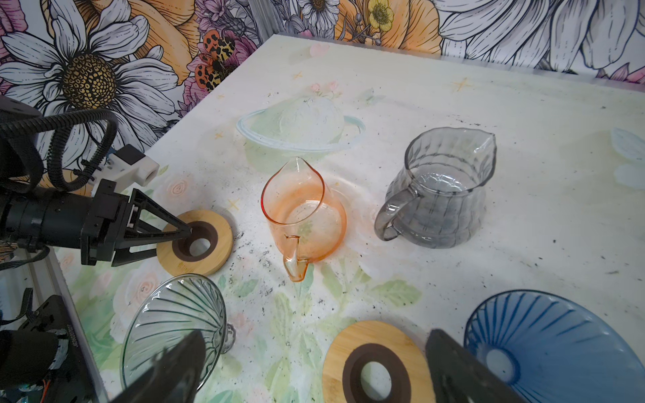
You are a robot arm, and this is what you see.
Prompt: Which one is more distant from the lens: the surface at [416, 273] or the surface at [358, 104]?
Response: the surface at [358, 104]

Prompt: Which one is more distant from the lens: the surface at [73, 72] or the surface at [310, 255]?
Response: the surface at [73, 72]

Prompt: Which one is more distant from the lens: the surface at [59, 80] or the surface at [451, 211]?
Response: the surface at [59, 80]

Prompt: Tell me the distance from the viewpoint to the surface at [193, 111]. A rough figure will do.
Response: approximately 552 millimeters

